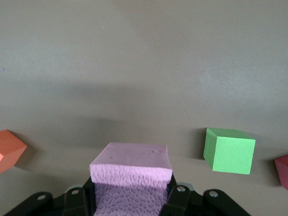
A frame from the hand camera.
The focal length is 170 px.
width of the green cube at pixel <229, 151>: 82 mm
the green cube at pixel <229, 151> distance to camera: 283 mm
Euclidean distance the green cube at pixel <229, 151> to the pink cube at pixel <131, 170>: 219 mm
